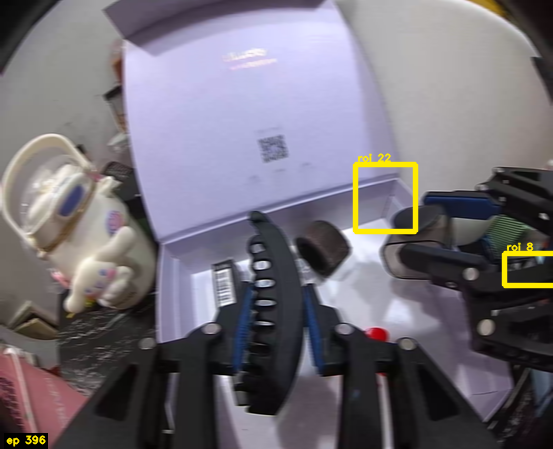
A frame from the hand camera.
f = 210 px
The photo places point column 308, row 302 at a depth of 4.0 in.
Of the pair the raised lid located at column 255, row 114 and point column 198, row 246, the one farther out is point column 198, row 246.
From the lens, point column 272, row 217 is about 6.7 in away.
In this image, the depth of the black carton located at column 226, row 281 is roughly 6.4 in.
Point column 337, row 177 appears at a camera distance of 6.5 in.
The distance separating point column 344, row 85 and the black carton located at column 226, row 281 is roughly 7.6 in.
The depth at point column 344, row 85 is 5.6 in.
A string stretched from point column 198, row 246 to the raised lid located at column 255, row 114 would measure 4.6 in.
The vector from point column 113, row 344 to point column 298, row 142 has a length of 10.9 in.
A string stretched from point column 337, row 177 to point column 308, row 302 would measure 4.2 in.
